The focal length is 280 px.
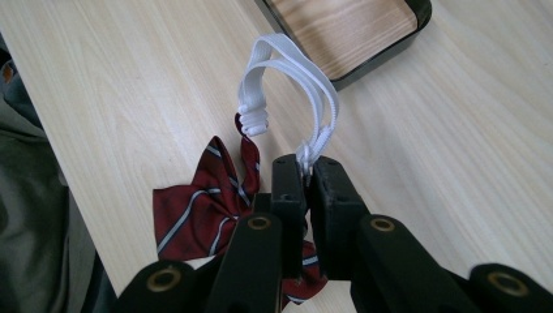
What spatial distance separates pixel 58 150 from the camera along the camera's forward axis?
0.847 ft

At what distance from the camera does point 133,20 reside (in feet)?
0.857

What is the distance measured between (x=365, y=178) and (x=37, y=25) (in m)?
0.340

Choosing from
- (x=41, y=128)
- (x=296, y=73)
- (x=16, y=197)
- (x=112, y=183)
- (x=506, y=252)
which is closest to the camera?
(x=296, y=73)

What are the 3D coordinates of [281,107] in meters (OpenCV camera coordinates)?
(0.004, -0.041, 0.237)

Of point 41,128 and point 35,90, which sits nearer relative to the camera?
point 35,90

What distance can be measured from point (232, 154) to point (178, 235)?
77 millimetres

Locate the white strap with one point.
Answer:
(287, 72)

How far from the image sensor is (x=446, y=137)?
21.9 cm

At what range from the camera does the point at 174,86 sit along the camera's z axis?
0.820ft

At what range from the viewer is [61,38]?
269 mm

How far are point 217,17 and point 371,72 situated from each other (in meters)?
0.142

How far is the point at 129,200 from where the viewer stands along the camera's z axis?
0.245 meters

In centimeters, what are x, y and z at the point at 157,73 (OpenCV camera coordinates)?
(-10.7, -7.4, 25.3)

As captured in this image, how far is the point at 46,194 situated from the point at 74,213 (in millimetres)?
35

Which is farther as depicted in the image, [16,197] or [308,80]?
[16,197]

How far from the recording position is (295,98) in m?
0.236

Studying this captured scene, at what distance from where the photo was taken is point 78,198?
9.89 inches
